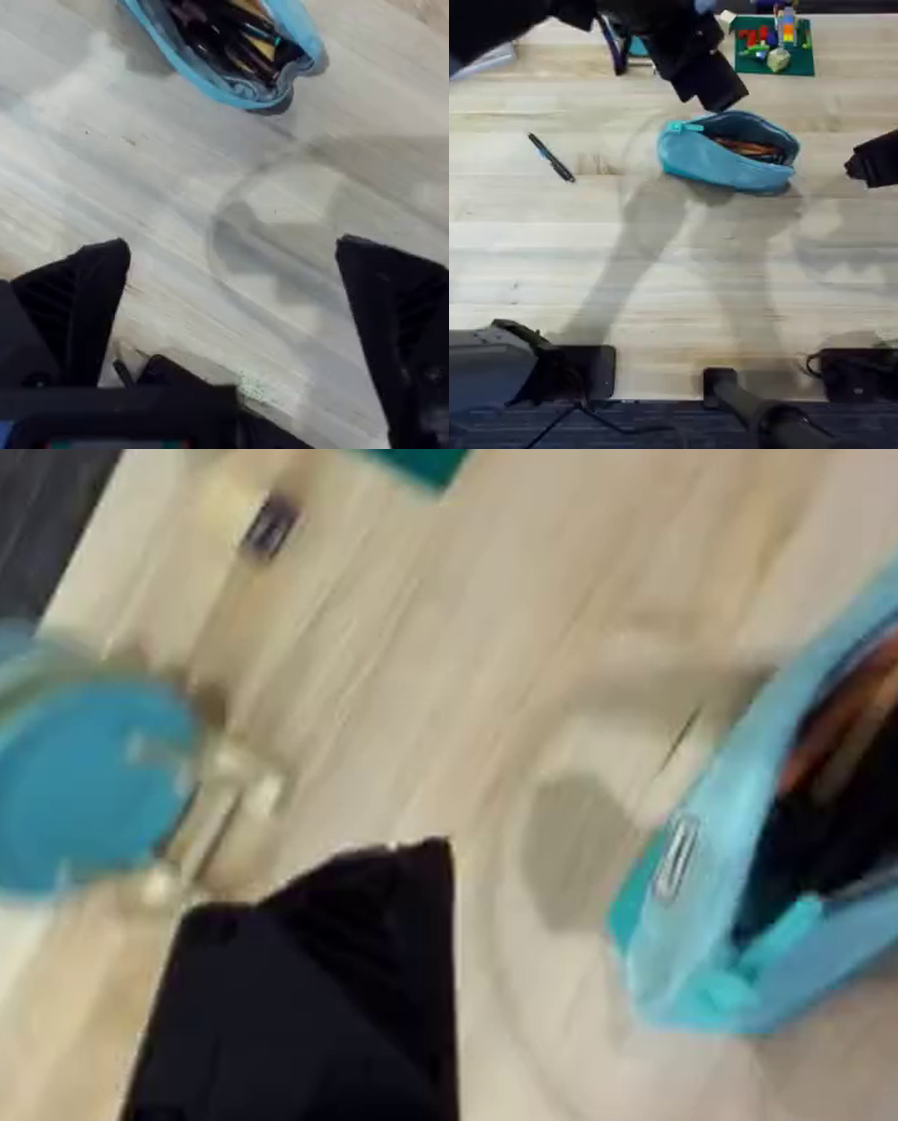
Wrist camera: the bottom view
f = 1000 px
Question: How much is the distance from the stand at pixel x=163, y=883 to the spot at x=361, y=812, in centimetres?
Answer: 10.0 centimetres

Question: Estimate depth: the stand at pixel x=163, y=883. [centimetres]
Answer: 46.9 centimetres

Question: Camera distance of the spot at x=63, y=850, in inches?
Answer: 16.9 inches

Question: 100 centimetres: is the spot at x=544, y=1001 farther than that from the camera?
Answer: no

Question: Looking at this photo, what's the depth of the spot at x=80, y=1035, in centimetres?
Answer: 49.6 centimetres

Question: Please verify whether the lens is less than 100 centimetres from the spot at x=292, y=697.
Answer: yes

